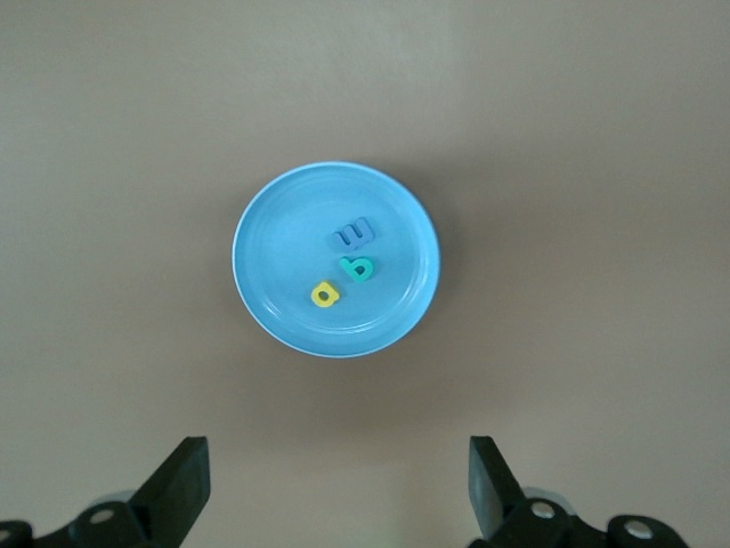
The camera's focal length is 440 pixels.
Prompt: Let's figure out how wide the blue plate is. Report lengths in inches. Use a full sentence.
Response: In reality, the blue plate is 7.7 inches wide.

